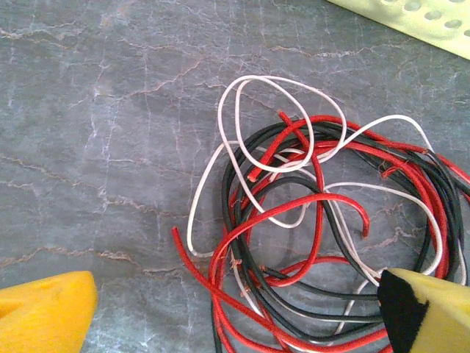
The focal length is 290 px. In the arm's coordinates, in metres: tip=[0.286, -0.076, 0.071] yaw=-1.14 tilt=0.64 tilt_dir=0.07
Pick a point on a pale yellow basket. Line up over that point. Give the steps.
Pale yellow basket: pixel (439, 22)
Spot straight below the gripper: (211, 262)
Error right in the image ≈ 0.139 m
Error up in the image ≈ 0.137 m
Image right, in the arm's axes = (cos(yaw), sin(yaw)) = (cos(-1.14), sin(-1.14)) = (0.418, -0.909)
Image up, in the arm's axes = (-sin(yaw), cos(yaw)) = (0.909, 0.418)
Move = error right × image right + error up × image up = 0.139 × (0.418, -0.909) + 0.137 × (0.909, 0.418) = (0.183, -0.069) m
New position = tip + move = (0.286, -0.076) + (0.183, -0.069) = (0.469, -0.145) m
Length of the move = √(0.183² + (-0.069)²) = 0.196 m
Lined up before the move (within 0.02 m)? 0.196 ≥ 0.02, so no
